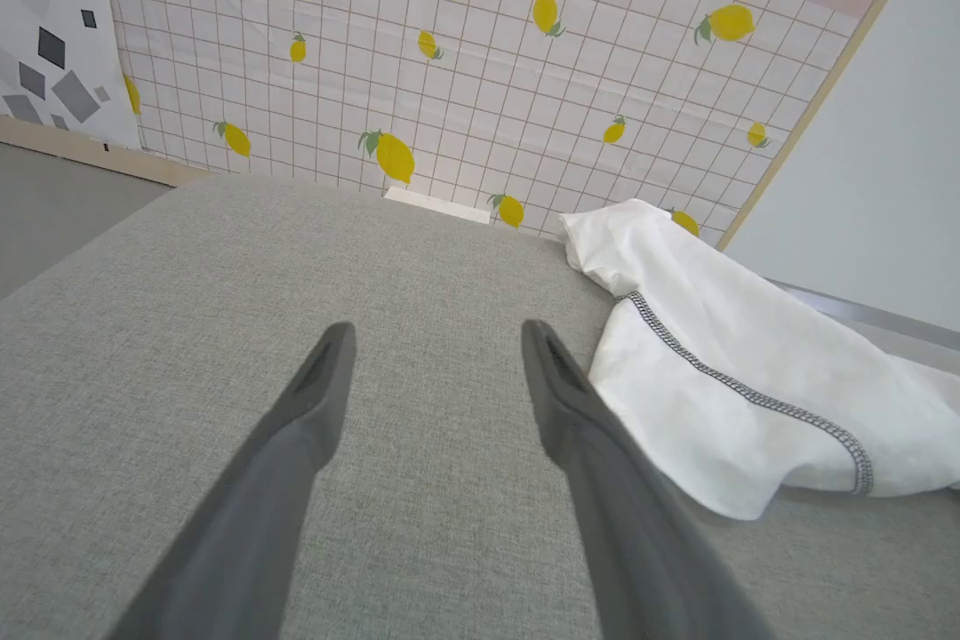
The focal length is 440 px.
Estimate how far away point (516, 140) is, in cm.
84.0
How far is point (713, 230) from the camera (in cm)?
86.7
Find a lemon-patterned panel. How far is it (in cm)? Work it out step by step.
Pixel: (476, 89)
Endpoints: (139, 122), (797, 122)
Apparent span = 797 - 139 = 658 px
Real span ≈ 130.6 cm
Depth = focal length * real span / apparent span = 440 * 130.6 / 658 = 87.3 cm
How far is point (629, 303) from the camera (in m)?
0.304
